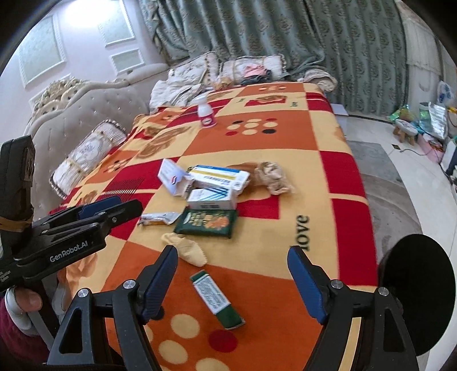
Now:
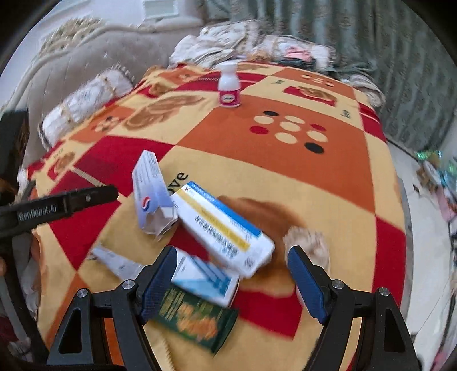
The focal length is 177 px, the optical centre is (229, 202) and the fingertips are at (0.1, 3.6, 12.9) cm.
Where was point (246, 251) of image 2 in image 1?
[235, 179]
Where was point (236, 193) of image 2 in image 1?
[224, 164]
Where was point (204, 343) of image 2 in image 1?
[223, 230]
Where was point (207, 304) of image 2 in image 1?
[220, 211]
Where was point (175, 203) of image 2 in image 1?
[191, 174]
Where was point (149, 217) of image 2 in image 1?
[177, 184]
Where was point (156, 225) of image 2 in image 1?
[182, 187]
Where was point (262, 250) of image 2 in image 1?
[243, 177]
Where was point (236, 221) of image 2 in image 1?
[226, 170]
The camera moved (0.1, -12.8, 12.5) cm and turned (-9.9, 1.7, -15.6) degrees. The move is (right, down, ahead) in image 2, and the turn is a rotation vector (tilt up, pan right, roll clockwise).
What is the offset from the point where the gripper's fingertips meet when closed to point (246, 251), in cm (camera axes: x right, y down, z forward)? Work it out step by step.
Match in image 1: (235, 179)
Lens distortion: small
Without the rotation = (235, 179) rotated by (9.9, -1.7, 15.6) degrees = (240, 149)
Disparity in y = 149 - 251 = -102 px
Pixels from centre = 149 - 202 = -53 px
Depth = (focal length × move down - pixels from centre × move ahead) / disparity = (177 × (-12.8) - (-53) × 12.5) / (-102) = (-2265.6 - (-662.5)) / (-102) = -1603.1 / (-102) = 15.7 cm
Right of the camera = (x - centre x) × depth / focal length = (246 - 229) × 15.7 / 177 = 1.5 cm
Down from the camera = (y - centre y) × depth / focal length = (251 - 202) × 15.7 / 177 = 4.3 cm
Offset = (right, down, depth) - fingertips = (1.5, 4.3, 15.7) - (0.1, 3.6, 12.9) = (1.4, 0.7, 2.8) cm
If I closed now, would that point be between the fingertips? no
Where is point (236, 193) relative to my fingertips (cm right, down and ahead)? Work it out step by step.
Match in image 1: (224, 164)
Lens distortion: small
Without the rotation = (224, 164) rotated by (9.9, -1.7, 15.6) degrees = (234, 130)
Disparity in y = 130 - 193 = -63 px
Pixels from centre = 130 - 202 = -72 px
Depth = (focal length × move down - pixels from centre × move ahead) / disparity = (177 × (-12.8) - (-72) × 12.5) / (-63) = (-2265.6 - (-900)) / (-63) = -1365.6 / (-63) = 21.7 cm
Right of the camera = (x - centre x) × depth / focal length = (236 - 229) × 21.7 / 177 = 0.9 cm
Down from the camera = (y - centre y) × depth / focal length = (193 - 202) × 21.7 / 177 = -1.1 cm
Offset = (right, down, depth) - fingertips = (0.9, -1.1, 21.7) - (0.1, 3.6, 12.9) = (0.8, -4.7, 8.8) cm
If I closed now, would that point be between the fingertips? no
